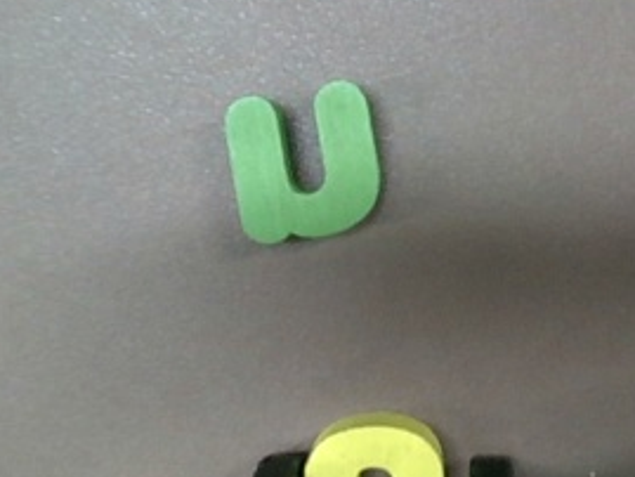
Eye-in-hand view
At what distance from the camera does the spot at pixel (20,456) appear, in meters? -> It's about 0.167 meters away.
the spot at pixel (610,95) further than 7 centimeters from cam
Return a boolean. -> True
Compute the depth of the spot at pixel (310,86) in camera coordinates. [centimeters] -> 15.3 centimeters.
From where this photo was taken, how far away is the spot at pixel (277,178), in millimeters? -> 149 millimeters or so.
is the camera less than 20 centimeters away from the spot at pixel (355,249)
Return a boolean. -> True
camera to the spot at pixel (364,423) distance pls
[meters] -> Roughly 0.155 meters.
